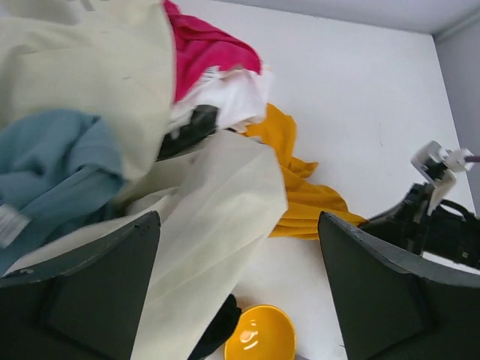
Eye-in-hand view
The answer for where the cloth at pixel (x=309, y=200) is vertically in the image relative to the black garment at pixel (x=220, y=329) is up.
To reach the cloth at pixel (x=309, y=200), the black garment at pixel (x=220, y=329) would have to move horizontally in the image, toward the right.
